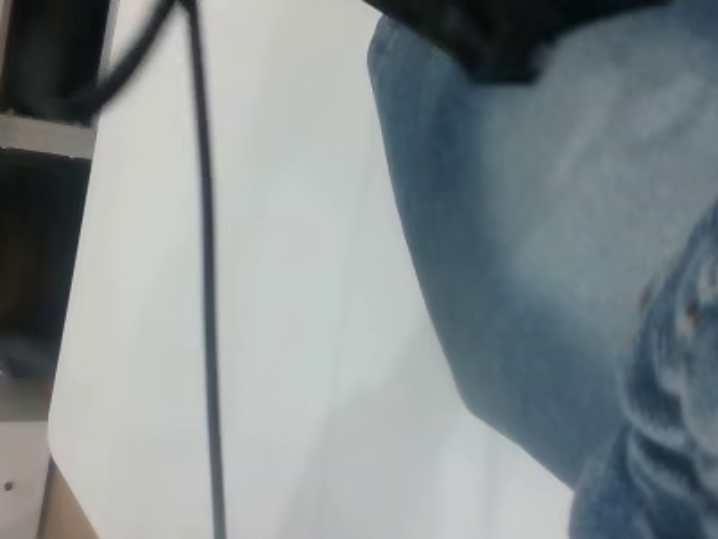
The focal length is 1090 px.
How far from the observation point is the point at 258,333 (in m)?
0.578

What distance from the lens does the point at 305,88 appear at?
21.63 inches

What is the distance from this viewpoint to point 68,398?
833 millimetres

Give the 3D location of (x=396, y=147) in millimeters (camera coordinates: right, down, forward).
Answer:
(15, -49, 447)

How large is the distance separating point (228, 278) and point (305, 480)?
13.6 cm

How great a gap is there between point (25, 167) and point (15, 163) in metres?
0.019

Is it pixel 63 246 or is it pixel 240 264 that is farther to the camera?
pixel 63 246

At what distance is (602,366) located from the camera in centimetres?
35.4

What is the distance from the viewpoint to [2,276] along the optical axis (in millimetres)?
1922

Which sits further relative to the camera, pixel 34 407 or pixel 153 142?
pixel 34 407

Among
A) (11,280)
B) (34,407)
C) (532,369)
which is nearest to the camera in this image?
(532,369)

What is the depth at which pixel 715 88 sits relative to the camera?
33.2 cm

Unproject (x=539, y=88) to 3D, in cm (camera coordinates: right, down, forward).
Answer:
(6.2, -6.2, 38.2)

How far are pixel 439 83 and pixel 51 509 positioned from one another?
2.800 metres

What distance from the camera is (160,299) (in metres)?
0.690

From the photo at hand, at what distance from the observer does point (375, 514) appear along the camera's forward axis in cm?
47.7

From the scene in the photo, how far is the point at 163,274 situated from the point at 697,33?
16.69 inches

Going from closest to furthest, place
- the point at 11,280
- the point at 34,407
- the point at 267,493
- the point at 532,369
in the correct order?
the point at 532,369 < the point at 267,493 < the point at 11,280 < the point at 34,407

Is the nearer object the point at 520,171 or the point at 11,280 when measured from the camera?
the point at 520,171

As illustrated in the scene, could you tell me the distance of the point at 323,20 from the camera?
1.766ft

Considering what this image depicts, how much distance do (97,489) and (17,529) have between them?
2414 millimetres

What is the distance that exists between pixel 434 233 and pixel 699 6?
0.440ft

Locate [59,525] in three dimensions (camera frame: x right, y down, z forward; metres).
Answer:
(-0.805, 0.690, 2.896)
